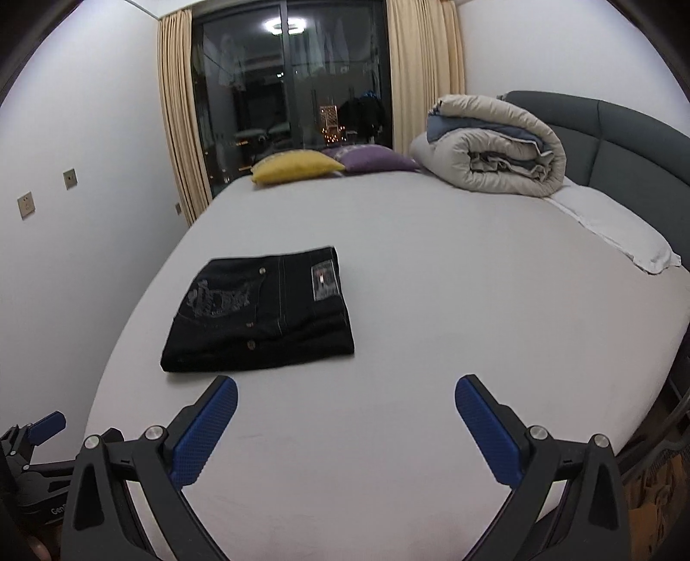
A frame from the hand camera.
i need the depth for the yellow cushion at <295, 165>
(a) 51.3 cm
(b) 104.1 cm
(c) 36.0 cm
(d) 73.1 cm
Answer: (b)
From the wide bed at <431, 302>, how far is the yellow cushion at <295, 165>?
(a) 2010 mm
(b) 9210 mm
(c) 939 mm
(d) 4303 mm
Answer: (c)
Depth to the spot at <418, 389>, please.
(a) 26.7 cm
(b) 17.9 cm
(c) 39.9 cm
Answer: (a)
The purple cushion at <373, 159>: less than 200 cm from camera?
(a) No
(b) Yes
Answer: (b)
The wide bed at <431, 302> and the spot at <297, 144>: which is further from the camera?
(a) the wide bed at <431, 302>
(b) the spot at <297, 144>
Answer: (b)
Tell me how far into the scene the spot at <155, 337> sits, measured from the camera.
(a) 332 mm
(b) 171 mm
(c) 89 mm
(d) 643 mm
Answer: (a)
